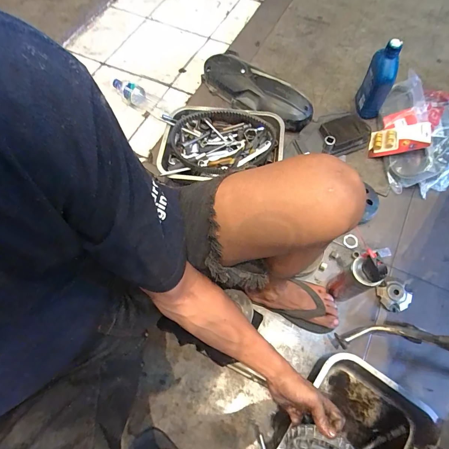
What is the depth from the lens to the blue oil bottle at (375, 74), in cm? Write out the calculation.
Opposite edges: (397, 38), (362, 119)
Real size across the line of sight ~ 26.1 cm
Size in the image = sqrt((397 - 362)**2 + (119 - 38)**2) = 88 px
Focal length ~ 280 px
Distance from the camera = focal length * real size / size in the image = 280 * 26.1 / 88 = 83.0 cm
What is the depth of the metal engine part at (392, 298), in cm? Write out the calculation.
Opposite edges: (375, 294), (412, 294)
Real size across the line of sight ~ 9.5 cm
Size in the image = 412 - 375 = 37 px
Distance from the camera = focal length * real size / size in the image = 280 * 9.5 / 37 = 71.9 cm
